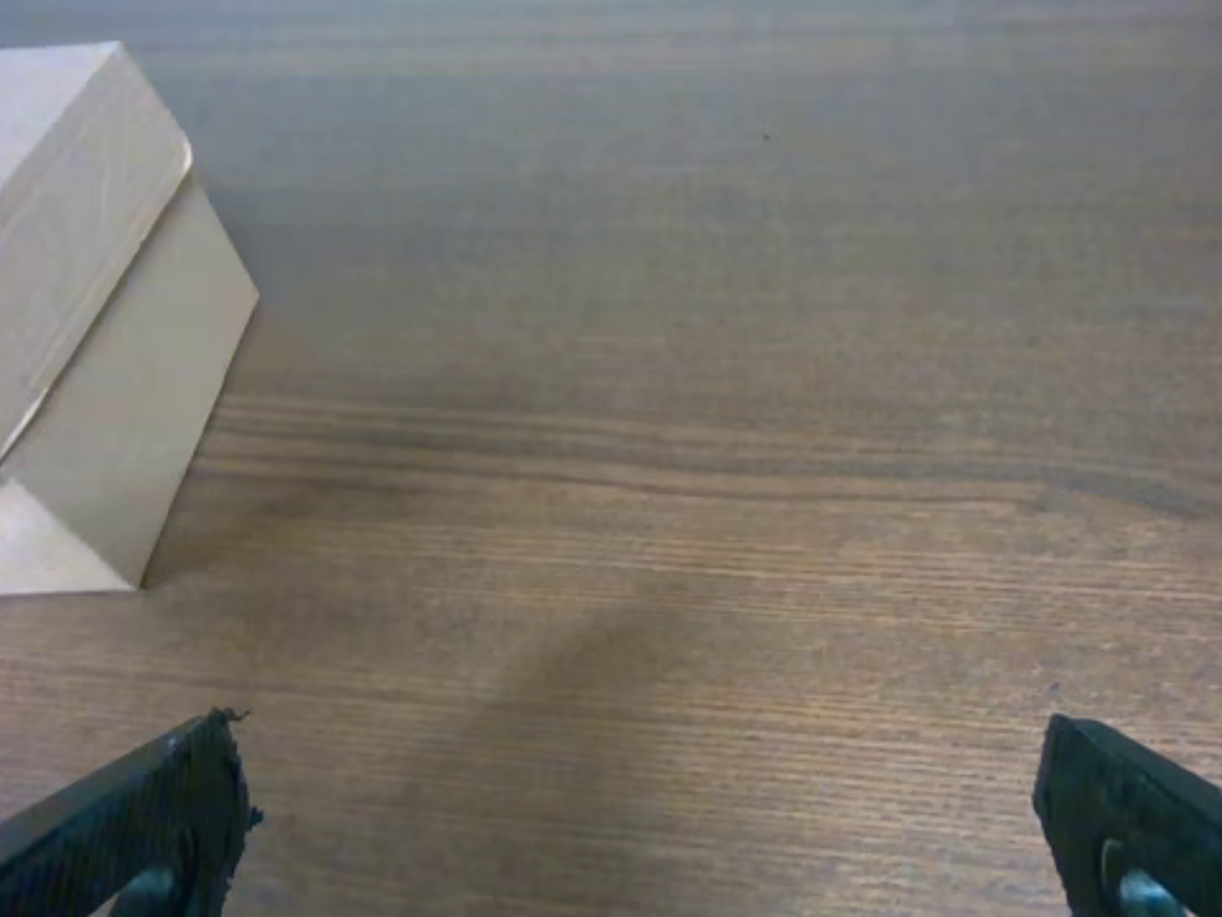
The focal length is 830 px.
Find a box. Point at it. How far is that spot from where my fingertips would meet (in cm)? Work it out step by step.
Where the fingertips would meet: pixel (647, 759), depth: about 9.5 cm
Box: pixel (49, 291), depth: about 21.5 cm
Ahead = object depth - fingertip depth = 21.5 - 9.5 = 12.0 cm
Right of the fingertips: about -15.7 cm
Down from the fingertips: about -7.8 cm
Straight-line distance = sqrt(ahead^2 + right^2 + down^2) = sqrt(12.0^2 + (-15.7)^2 + (-7.8)^2) = 21.2 cm
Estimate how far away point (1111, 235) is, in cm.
32.4
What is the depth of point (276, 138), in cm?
40.4
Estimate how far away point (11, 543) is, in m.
0.223
